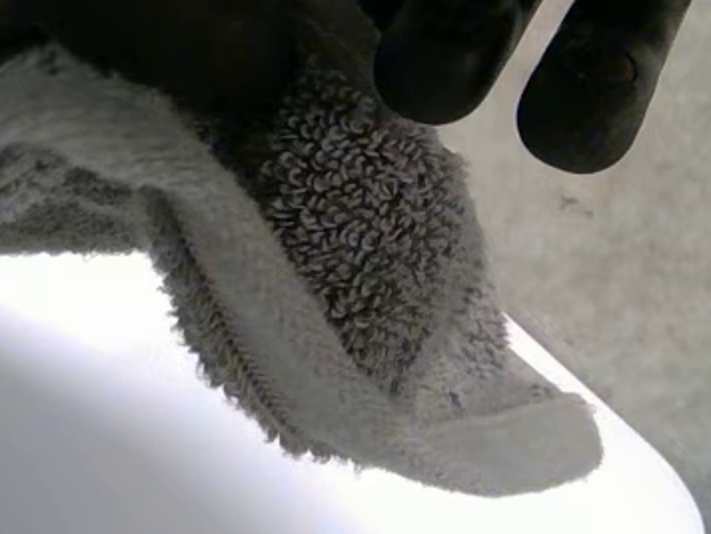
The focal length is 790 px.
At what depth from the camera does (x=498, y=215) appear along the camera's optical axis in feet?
2.164

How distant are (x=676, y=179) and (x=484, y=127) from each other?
0.498 ft

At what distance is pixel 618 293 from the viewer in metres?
0.651

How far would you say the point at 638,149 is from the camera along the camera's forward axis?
1.995 feet

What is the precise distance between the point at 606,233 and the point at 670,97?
11.7 cm

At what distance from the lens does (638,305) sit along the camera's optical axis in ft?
2.131

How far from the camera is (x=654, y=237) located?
627mm

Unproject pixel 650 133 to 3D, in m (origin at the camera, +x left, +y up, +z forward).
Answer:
(-0.226, 0.103, 0.601)

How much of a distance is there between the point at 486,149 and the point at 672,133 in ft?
0.465

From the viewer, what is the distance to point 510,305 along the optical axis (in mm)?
684

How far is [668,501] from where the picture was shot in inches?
25.57

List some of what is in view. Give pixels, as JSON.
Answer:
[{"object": "towel", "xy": [340, 223]}]

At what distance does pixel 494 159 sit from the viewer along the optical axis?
2.114ft

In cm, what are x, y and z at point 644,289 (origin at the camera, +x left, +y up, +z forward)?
(-23.1, -1.6, 64.3)

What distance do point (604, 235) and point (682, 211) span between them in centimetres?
6.1
